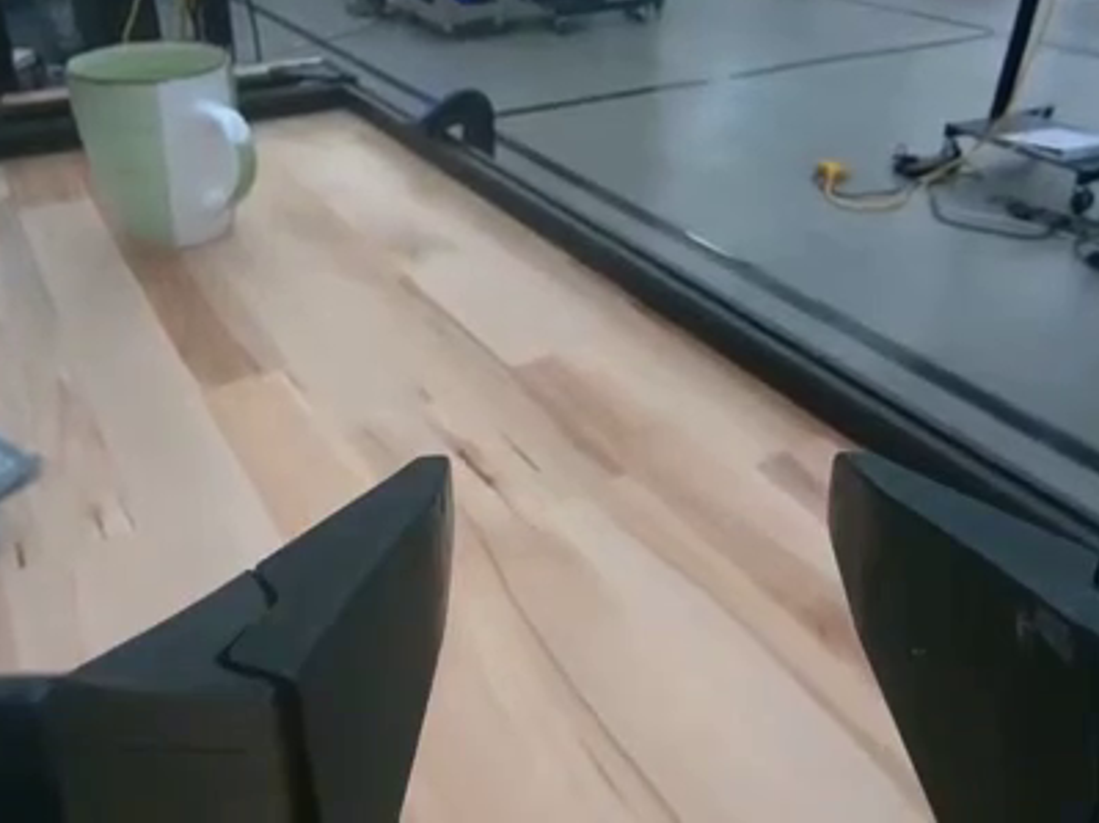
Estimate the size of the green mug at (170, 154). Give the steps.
Physical size ~ 11.7 cm
Opposite edges: (141, 46), (195, 242)
Size in pixels = sqrt((195 - 141)**2 + (242 - 46)**2) = 203 px
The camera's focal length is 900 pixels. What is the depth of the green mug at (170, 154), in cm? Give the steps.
Depth = focal length * physical size / size in pixels = 900 * 11.7 / 203 = 51.9 cm
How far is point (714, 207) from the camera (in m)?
2.87
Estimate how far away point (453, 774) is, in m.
0.25
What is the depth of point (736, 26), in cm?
508.8
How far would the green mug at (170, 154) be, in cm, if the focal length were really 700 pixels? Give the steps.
Depth = focal length * physical size / size in pixels = 700 * 11.7 / 203 = 40.3 cm
